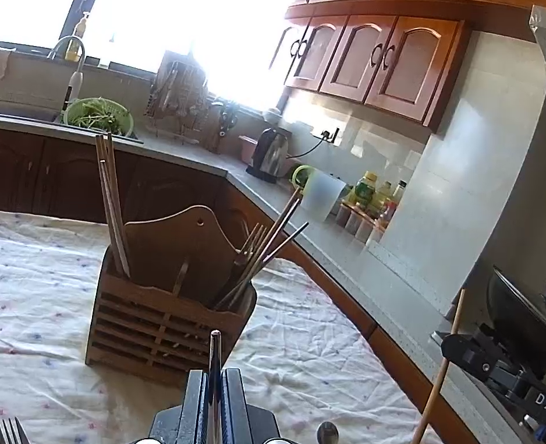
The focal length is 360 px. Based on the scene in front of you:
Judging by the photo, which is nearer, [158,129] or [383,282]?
[383,282]

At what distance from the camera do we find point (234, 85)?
2088 mm

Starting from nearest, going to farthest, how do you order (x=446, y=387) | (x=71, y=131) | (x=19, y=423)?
(x=19, y=423), (x=446, y=387), (x=71, y=131)

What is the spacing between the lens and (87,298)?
0.424 meters

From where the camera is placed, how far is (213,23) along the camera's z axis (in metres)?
1.888

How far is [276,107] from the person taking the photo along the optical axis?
2.274m

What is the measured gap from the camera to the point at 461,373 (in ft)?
2.018

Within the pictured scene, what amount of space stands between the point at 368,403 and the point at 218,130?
1545mm

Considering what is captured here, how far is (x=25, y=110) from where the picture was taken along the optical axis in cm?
130.0

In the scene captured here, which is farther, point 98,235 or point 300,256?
point 300,256

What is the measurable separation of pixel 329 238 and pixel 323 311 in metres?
0.413

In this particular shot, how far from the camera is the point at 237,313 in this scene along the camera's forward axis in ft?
1.160

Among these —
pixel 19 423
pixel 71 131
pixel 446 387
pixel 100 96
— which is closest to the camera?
pixel 19 423

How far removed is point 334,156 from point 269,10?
98.9 cm

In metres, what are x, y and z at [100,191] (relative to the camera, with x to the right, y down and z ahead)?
(-0.644, -0.135, 1.252)

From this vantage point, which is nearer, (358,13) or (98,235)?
(98,235)

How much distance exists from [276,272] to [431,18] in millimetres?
1097

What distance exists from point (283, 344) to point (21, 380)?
0.386 metres

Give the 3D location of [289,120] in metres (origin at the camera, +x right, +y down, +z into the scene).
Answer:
(0.116, -0.647, 2.244)

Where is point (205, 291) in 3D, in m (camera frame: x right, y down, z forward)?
(-0.074, 0.076, 0.385)

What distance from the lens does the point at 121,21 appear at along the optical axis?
1629 millimetres

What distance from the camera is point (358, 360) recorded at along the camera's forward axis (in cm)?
59.0
